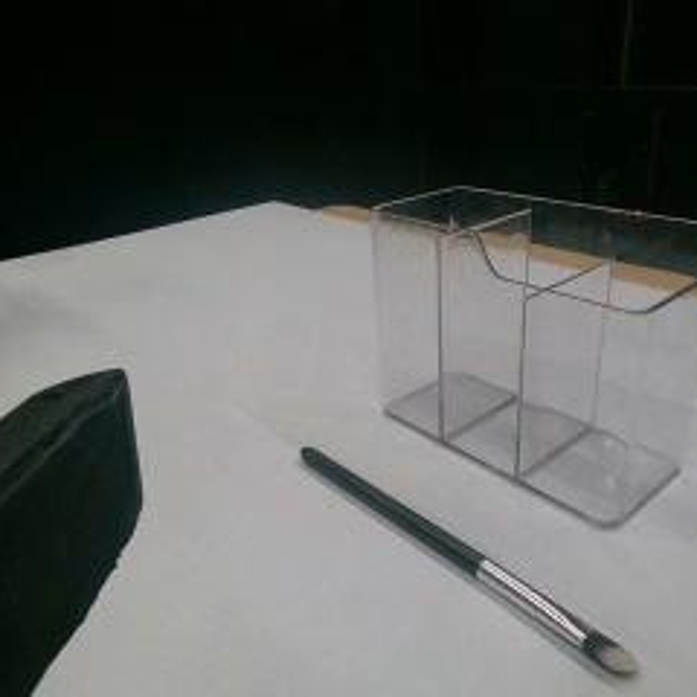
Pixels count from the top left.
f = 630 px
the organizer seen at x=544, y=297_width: 5.2 inches
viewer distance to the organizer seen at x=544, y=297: 8.4 inches
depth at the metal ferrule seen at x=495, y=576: 8.2 inches
